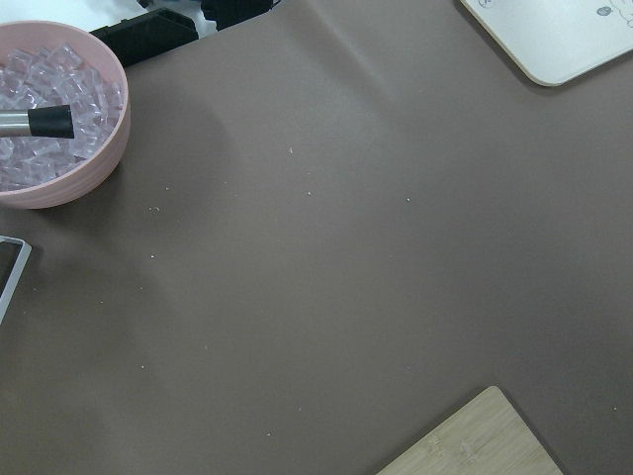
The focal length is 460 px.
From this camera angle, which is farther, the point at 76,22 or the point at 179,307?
the point at 76,22

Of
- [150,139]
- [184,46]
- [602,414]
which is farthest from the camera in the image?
[184,46]

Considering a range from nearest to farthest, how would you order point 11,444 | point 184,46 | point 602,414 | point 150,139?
point 11,444, point 602,414, point 150,139, point 184,46

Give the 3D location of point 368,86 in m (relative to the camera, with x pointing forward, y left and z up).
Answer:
(0.584, -0.065, 0.195)

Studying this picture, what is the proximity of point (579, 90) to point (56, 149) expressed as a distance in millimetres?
638

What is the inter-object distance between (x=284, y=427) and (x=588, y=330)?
1.090ft

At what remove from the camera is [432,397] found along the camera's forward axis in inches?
17.47

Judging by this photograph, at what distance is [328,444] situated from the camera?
0.419 metres

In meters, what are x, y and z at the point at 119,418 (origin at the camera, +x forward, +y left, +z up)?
(0.412, 0.177, -0.160)

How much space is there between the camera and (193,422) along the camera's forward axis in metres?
0.416

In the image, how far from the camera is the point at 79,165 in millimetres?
405

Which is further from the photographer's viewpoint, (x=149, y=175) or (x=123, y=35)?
(x=123, y=35)

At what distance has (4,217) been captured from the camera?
0.474 metres

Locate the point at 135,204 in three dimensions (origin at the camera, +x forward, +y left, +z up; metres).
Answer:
(0.492, 0.195, 0.038)

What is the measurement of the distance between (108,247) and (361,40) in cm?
41.3

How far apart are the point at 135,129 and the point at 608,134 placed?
586 millimetres

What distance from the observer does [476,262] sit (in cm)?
50.3

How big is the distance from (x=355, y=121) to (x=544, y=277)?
0.920 ft

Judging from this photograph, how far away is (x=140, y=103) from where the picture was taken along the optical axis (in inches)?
21.36

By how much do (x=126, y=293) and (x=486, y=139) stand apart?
17.73 inches

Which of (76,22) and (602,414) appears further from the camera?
(76,22)

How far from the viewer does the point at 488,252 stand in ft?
1.669

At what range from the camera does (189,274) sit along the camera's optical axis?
0.468 metres
